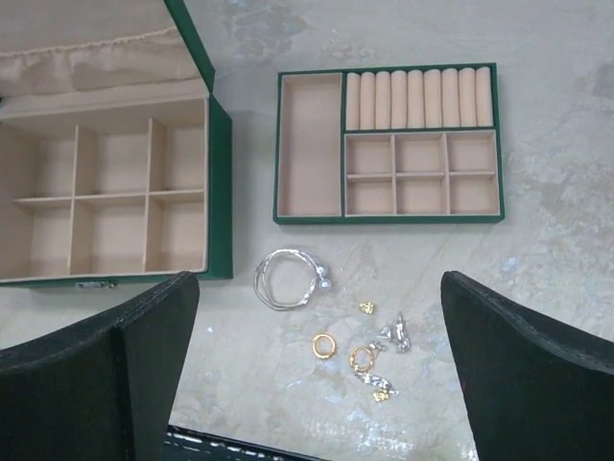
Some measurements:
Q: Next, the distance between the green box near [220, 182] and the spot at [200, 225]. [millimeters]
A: 55
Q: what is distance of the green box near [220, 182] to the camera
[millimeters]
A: 402
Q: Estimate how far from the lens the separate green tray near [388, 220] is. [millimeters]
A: 396
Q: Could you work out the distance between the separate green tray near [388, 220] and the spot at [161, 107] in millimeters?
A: 243
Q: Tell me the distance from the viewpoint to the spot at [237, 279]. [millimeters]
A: 421
